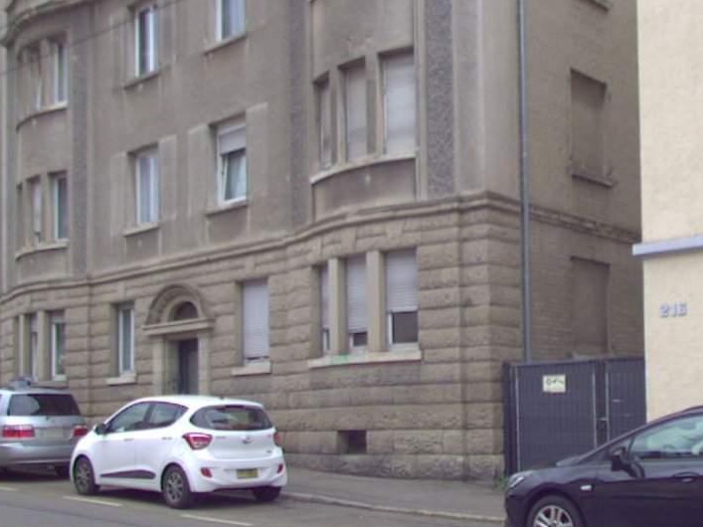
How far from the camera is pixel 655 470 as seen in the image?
792 centimetres

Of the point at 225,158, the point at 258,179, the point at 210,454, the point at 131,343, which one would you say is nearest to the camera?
the point at 210,454

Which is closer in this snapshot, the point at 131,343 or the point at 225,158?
the point at 225,158

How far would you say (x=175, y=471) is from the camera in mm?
13132

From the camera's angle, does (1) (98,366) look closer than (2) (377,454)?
No

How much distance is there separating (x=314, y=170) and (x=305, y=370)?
3.39m

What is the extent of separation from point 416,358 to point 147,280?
822 centimetres

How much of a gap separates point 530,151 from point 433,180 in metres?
1.78

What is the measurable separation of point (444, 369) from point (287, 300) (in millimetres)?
3994

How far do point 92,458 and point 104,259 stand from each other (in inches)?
357

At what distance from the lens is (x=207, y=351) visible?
1995 cm

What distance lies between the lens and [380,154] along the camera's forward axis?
16.4 meters

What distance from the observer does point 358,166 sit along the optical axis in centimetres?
1671

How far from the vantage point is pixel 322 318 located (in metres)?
17.5

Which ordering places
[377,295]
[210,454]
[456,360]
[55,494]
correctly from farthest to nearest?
[377,295]
[456,360]
[55,494]
[210,454]

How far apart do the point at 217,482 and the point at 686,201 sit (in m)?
6.99

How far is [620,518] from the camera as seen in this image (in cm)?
808

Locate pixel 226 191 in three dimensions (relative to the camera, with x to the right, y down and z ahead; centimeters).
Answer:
(-254, -140, 2096)

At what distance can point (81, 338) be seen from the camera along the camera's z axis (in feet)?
76.3

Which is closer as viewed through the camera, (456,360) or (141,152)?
(456,360)

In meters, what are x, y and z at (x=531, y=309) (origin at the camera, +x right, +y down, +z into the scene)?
(2.91, 0.72, 15.86)

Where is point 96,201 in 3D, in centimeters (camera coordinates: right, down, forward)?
(-572, -132, 2342)

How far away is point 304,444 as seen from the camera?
682 inches
